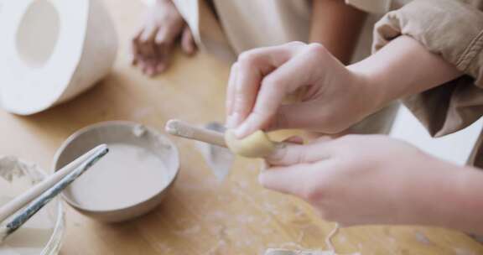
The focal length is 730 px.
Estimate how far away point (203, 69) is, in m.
0.927
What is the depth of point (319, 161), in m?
0.587
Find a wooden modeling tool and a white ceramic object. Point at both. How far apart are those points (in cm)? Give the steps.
Wooden modeling tool: at (226, 139), depth ≈ 62.1 cm
White ceramic object: at (112, 178), depth ≈ 76.2 cm
Gap across the image ≈ 13.0 cm
Depth gap = 76.2 - 62.1 = 14.1 cm
Distance = sqrt(gap across the image^2 + depth gap^2) = sqrt(13.0^2 + 14.1^2) = 19.2 cm
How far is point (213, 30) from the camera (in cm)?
95.2
